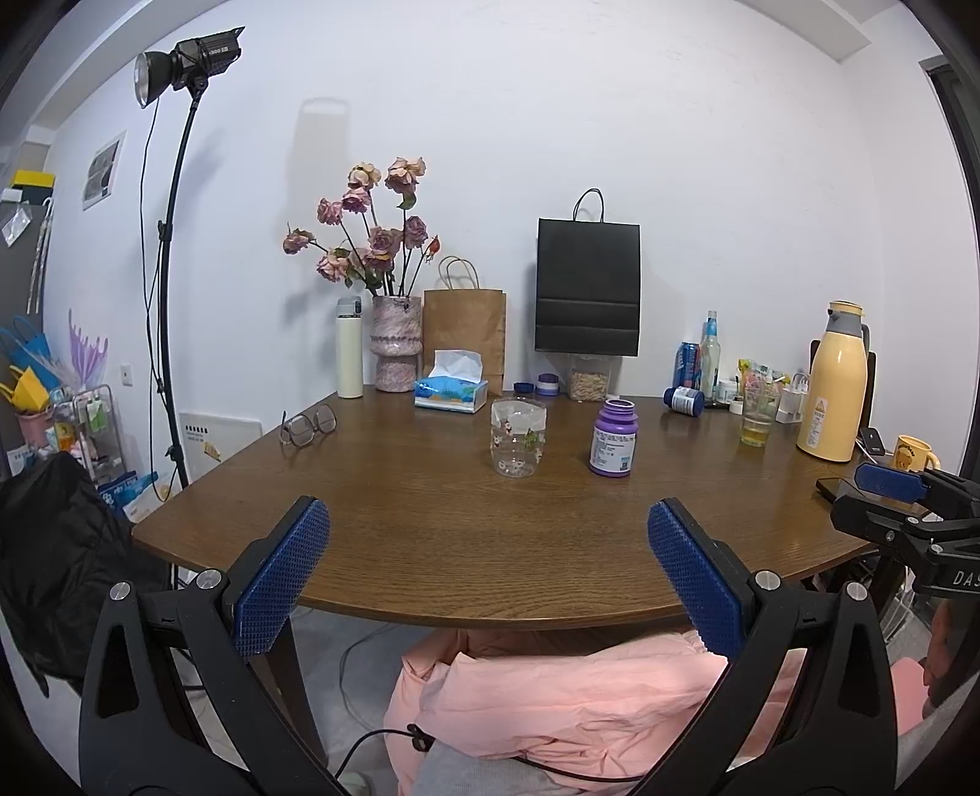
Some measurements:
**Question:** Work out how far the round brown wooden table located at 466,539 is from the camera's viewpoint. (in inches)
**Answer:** Roughly 13.5 inches from the viewpoint.

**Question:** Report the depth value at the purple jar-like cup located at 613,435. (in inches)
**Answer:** Roughly 18.6 inches.

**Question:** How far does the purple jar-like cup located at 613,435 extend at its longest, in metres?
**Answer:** 0.105 metres end to end.

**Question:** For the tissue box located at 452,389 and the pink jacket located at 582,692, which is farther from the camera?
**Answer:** Farther: the tissue box

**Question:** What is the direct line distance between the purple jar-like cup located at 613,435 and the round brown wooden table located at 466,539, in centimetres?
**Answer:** The distance is about 24.2 centimetres.

